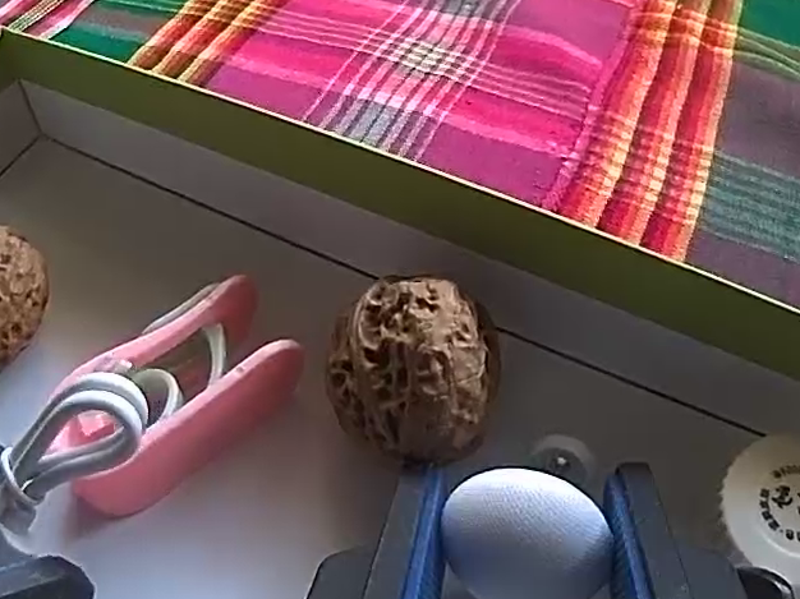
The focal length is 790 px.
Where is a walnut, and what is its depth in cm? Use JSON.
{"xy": [412, 376], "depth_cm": 11.6}
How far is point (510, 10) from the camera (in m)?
0.218
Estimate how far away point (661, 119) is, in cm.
19.8
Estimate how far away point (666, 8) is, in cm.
23.2
